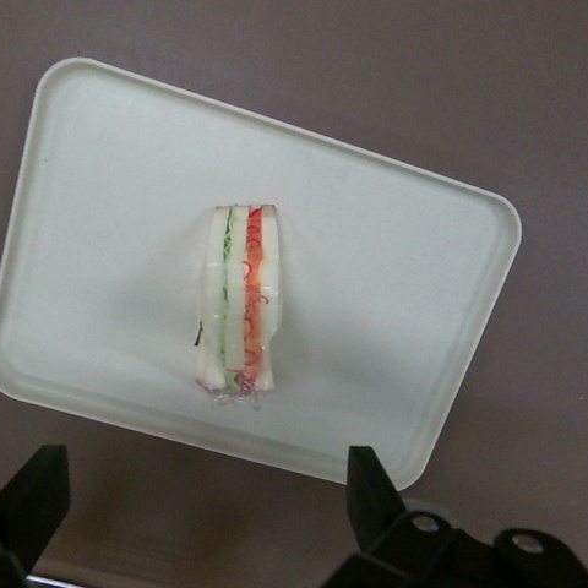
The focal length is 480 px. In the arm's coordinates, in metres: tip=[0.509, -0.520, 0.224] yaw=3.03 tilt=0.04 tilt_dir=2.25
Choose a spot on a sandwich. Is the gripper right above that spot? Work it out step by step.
Sandwich: pixel (240, 300)
Going straight down, the gripper lands at: (219, 344)
Gap right in the image ~ 0.014 m
Gap up in the image ~ 0.024 m
Image right, in the arm's axes = (cos(yaw), sin(yaw)) = (cos(3.03), sin(3.03)) = (-0.994, 0.111)
Image up, in the arm's axes = (-sin(yaw), cos(yaw)) = (-0.111, -0.994)
Move = gap right * image right + gap up * image up = 0.014 * (-0.994, 0.111) + 0.024 * (-0.111, -0.994) = (-0.017, -0.022) m
Target = tip + move = (0.509, -0.520) + (-0.017, -0.022) = (0.492, -0.542) m
Length of the move = sqrt((-0.017)**2 + (-0.022)**2) = 0.028 m
Lined up (within 0.02 m)? 0.028 >= 0.02, so no
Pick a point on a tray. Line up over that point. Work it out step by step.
Tray: pixel (97, 244)
Going straight down, the gripper lands at: (219, 344)
Gap right in the image ~ -0.095 m
Gap up in the image ~ 0.056 m
Image right, in the arm's axes = (cos(yaw), sin(yaw)) = (cos(3.03), sin(3.03)) = (-0.994, 0.111)
Image up, in the arm's axes = (-sin(yaw), cos(yaw)) = (-0.111, -0.994)
Move = gap right * image right + gap up * image up = -0.095 * (-0.994, 0.111) + 0.056 * (-0.111, -0.994) = (0.088, -0.066) m
Target = tip + move = (0.509, -0.520) + (0.088, -0.066) = (0.597, -0.586) m
Length of the move = sqrt(0.088**2 + (-0.066)**2) = 0.110 m
Lined up before moving (within 0.02 m)? 0.110 >= 0.02, so no
